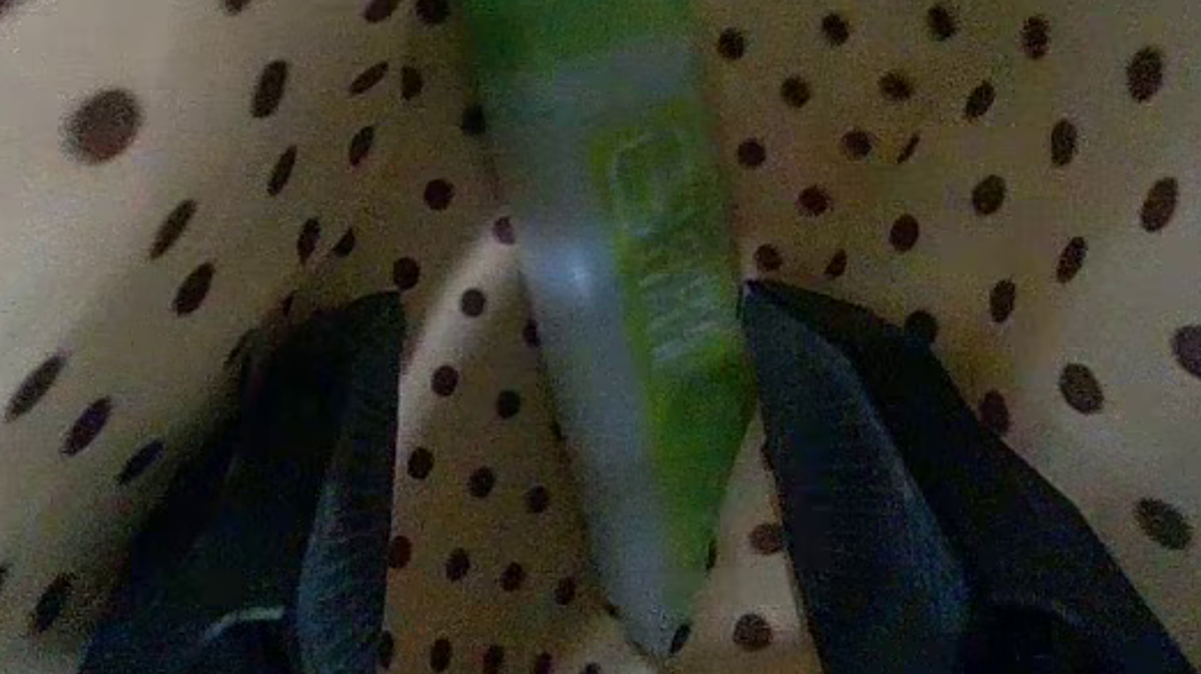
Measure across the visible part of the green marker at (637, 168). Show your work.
Actual size ≈ 2.4 cm
Opposite edges: (507, 194), (717, 153)
Apparent size = √((717 - 507)² + (194 - 153)²) = 214 px
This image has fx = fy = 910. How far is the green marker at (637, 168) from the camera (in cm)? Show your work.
Depth = focal length · actual size / apparent size = 910 · 2.4 / 214 = 10.2 cm
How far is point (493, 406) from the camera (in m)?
0.11
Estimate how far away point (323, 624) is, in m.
0.06
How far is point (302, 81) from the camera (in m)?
0.07
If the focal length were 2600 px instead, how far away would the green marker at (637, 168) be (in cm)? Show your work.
Depth = focal length · actual size / apparent size = 2600 · 2.4 / 214 = 29.2 cm
